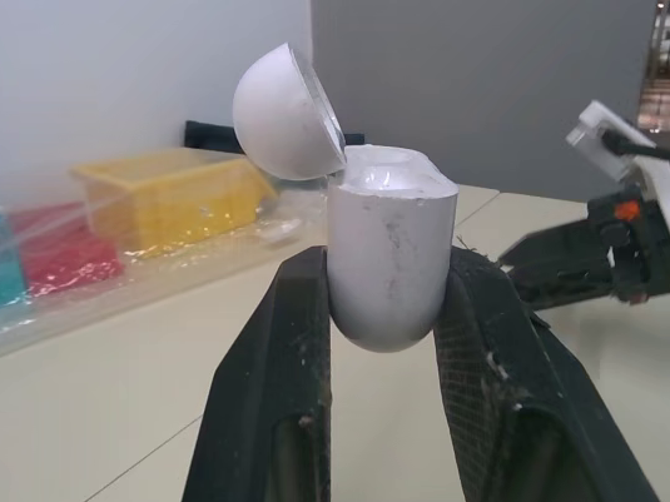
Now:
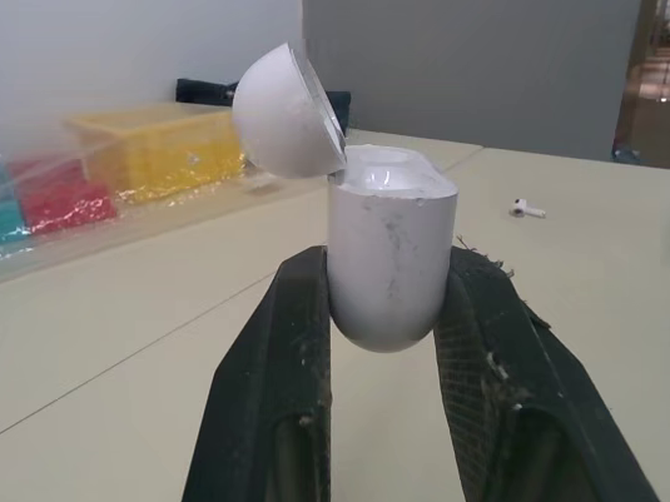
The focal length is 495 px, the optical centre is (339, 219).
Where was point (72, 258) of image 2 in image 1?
[76, 330]
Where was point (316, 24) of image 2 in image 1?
[326, 67]
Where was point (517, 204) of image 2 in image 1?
hidden
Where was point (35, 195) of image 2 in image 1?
[38, 258]
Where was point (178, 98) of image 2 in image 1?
[187, 143]
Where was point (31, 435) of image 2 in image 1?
out of view
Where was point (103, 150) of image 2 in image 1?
[111, 206]
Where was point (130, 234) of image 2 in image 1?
[140, 299]
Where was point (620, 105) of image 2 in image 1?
hidden
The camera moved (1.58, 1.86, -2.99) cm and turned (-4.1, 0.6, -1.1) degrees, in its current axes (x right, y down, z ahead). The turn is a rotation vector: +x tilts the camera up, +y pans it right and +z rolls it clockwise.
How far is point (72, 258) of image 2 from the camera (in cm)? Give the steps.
Match in image 1: (76, 330)
Lens distortion: small
Without the rotation = (76, 330) rotated by (4.1, -0.6, 1.1) degrees = (71, 289)
Disparity in y = 289 - 258 = 31 px
Pixels from centre = 289 - 219 = 70 px
Depth = (focal length * move down - pixels from centre * move ahead) / disparity = (495 * 1.86 - 70 * (-2.99)) / 31 = (920.7 - (-209.3)) / 31 = 1130 / 31 = 36.5 cm
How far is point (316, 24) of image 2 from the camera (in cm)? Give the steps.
Match in image 1: (326, 67)
Lens distortion: small
Without the rotation = (326, 67) rotated by (4.1, -0.6, 1.1) degrees = (324, 27)
Disparity in x = 324 - 316 = 8 px, too small to triangulate
Depth by eye ≈ 91.2 cm
